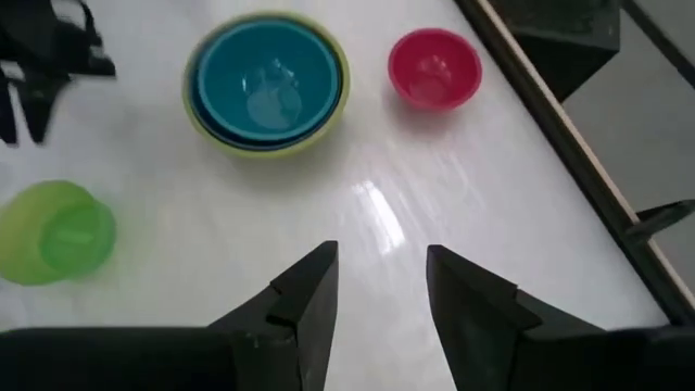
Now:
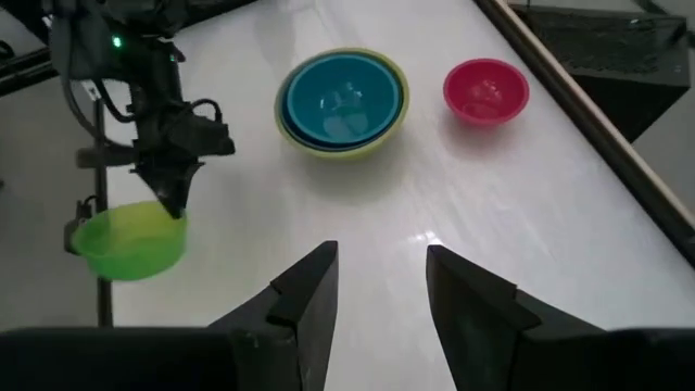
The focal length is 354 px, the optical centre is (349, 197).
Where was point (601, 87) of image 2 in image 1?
[539, 46]
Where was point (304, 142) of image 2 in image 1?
[225, 138]
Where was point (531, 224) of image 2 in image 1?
[482, 220]
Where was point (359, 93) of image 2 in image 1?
[290, 73]
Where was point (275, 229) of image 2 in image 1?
[200, 238]
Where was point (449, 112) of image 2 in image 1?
[393, 91]
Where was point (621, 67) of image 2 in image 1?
[560, 27]
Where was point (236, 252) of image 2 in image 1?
[154, 269]
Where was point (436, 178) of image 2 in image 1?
[381, 170]
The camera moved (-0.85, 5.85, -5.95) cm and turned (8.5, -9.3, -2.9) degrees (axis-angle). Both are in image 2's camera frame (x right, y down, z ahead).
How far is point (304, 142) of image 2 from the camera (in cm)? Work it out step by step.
Same point in image 1: (225, 138)
Lens distortion: small
With the camera's turn undone = (225, 138) rotated by (-8.5, 9.3, 2.9) degrees = (290, 188)
Shift in y = 188 - 142 = 46 px
Pixels from centre = 188 - 197 = -9 px
Depth = (focal length * move down - pixels from centre * move ahead) / shift = (354 * 5.85 - (-9) * (-5.95)) / 46 = (2070.9 - 53.55) / 46 = 2017.35 / 46 = 43.9 cm
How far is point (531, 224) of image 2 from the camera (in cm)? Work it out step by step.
Same point in image 1: (482, 220)
Lens distortion: small
With the camera's turn undone = (482, 220) rotated by (-8.5, 9.3, 2.9) degrees = (554, 287)
Shift in y = 287 - 224 = 63 px
Pixels from centre = 287 - 197 = 90 px
Depth = (focal length * move down - pixels from centre * move ahead) / shift = (354 * 5.85 - 90 * (-5.95)) / 63 = (2070.9 - (-535.5)) / 63 = 2606.4 / 63 = 41.4 cm
